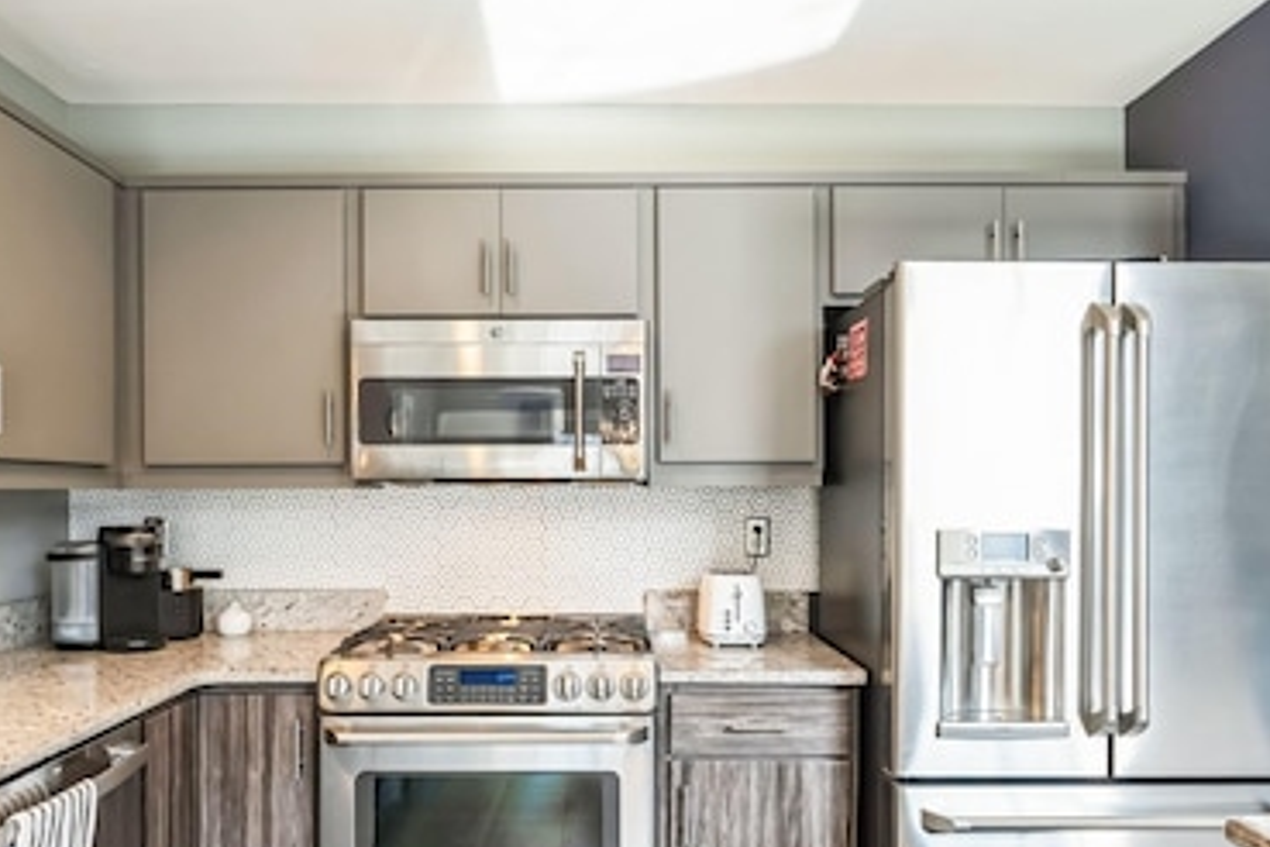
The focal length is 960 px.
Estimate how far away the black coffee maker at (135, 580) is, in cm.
259.4
